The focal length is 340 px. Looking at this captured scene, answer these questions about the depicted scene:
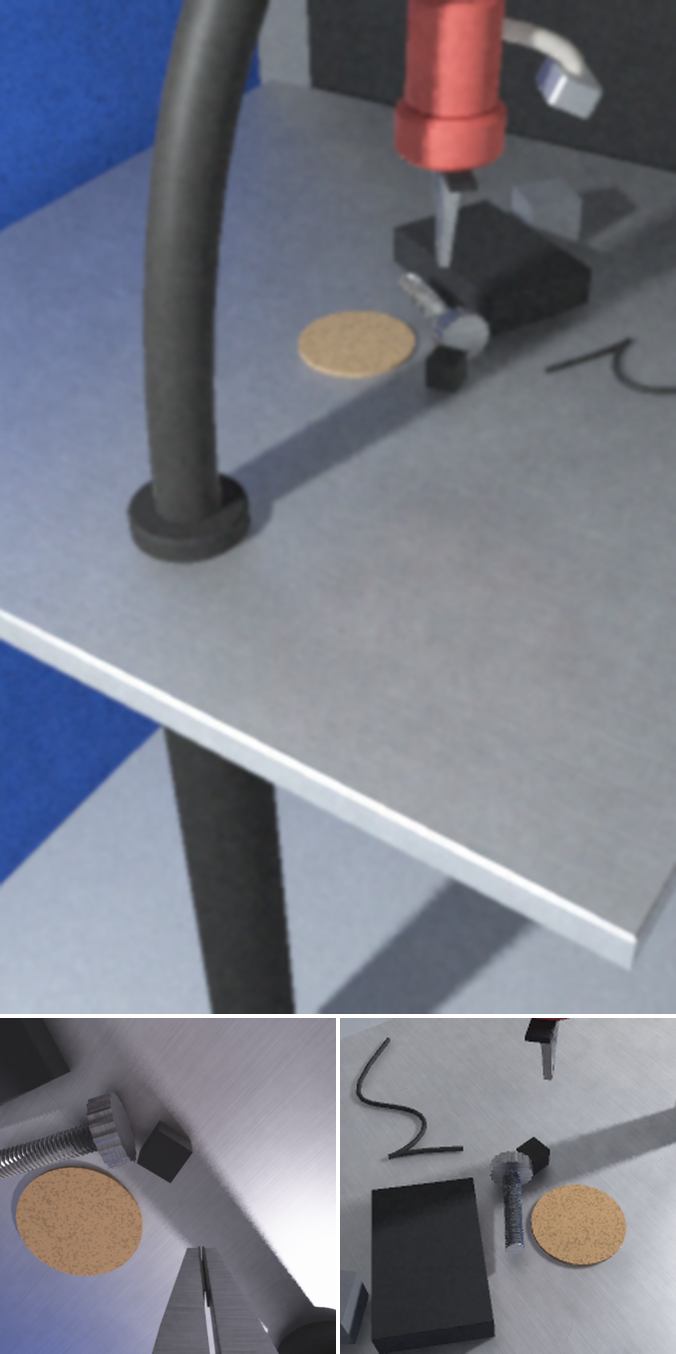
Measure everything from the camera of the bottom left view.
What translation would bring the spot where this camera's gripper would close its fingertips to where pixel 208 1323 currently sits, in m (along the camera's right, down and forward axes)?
(0.026, 0.104, 0.184)

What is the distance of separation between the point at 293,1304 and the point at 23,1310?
0.26 m

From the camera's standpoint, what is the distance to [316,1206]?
10.74 inches

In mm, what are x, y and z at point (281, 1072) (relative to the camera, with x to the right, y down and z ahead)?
(77, -77, 229)

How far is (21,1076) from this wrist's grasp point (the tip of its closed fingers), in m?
0.15

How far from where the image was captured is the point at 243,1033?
21.9 centimetres

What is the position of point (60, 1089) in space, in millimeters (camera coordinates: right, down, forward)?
(-75, -67, 235)

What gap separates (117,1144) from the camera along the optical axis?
203 millimetres

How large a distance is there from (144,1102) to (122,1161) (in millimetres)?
51

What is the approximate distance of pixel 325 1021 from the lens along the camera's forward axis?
8.51 inches

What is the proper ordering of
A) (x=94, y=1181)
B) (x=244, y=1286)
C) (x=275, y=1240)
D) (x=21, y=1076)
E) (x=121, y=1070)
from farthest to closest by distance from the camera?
(x=244, y=1286), (x=275, y=1240), (x=94, y=1181), (x=121, y=1070), (x=21, y=1076)

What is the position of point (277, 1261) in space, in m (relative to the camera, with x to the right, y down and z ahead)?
(0.096, 0.066, 0.296)

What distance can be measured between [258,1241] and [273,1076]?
13.6 cm

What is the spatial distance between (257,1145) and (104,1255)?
0.511 ft

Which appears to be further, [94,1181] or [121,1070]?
[94,1181]

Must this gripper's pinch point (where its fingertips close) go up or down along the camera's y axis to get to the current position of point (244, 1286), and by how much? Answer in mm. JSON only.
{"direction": "down", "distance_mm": 63}

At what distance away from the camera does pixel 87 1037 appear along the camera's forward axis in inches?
8.71

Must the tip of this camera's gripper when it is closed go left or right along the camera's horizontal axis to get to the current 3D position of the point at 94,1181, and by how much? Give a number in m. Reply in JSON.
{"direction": "left", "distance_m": 0.070}

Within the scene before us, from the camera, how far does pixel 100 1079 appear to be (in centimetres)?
23.2

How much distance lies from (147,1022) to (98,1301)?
0.795ft

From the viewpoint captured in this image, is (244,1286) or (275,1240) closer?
(275,1240)

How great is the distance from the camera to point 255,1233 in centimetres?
28.4

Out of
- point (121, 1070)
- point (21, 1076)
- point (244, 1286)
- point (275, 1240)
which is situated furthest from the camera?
point (244, 1286)

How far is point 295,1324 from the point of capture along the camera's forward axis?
0.33 meters

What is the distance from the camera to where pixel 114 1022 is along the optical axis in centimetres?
21.7

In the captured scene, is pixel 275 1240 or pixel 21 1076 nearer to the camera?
pixel 21 1076

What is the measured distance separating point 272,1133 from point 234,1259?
114 mm
